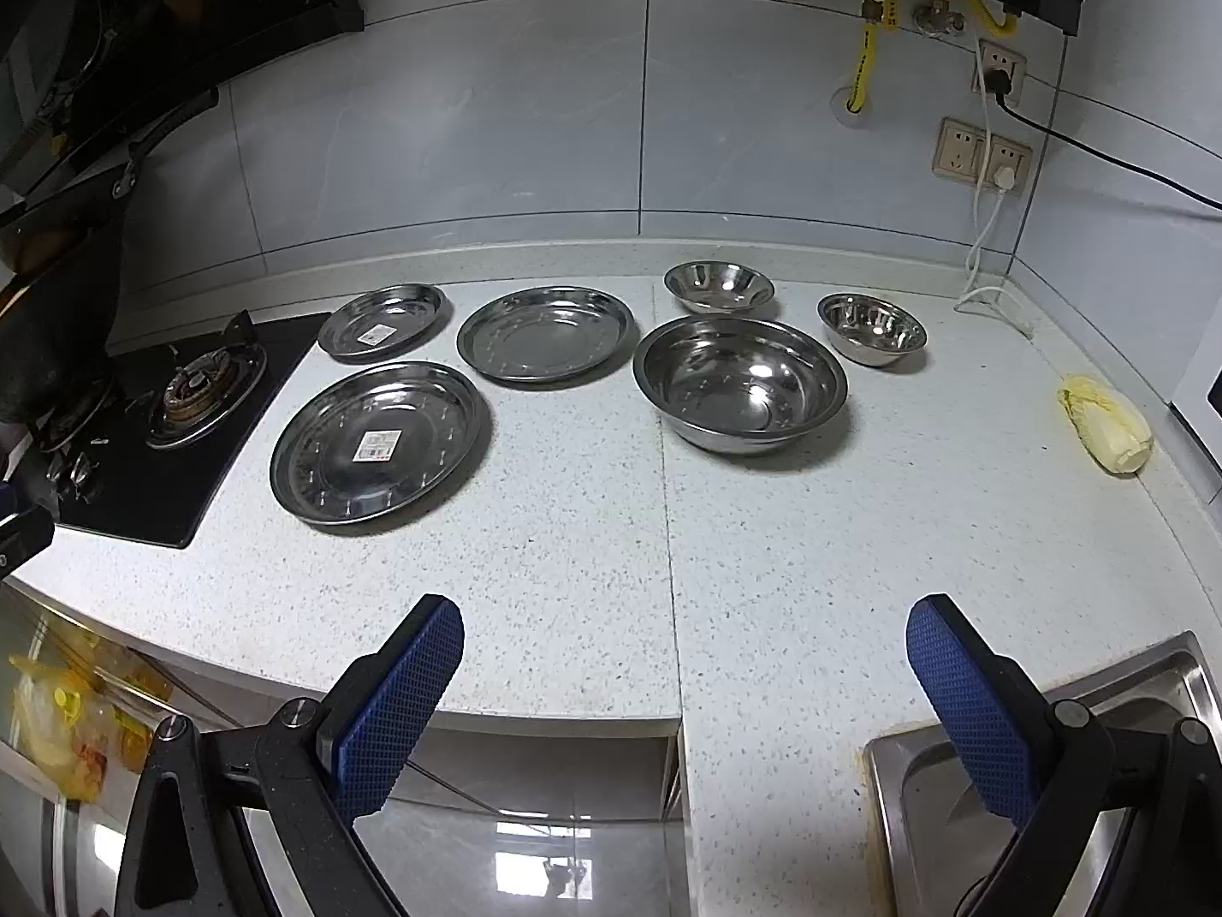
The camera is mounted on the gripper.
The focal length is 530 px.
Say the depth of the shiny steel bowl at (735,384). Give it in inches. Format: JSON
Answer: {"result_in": 18.3}
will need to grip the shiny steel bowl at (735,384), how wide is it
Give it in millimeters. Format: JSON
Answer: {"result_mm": 169}
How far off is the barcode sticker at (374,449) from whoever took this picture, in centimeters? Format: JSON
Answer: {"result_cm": 39.3}
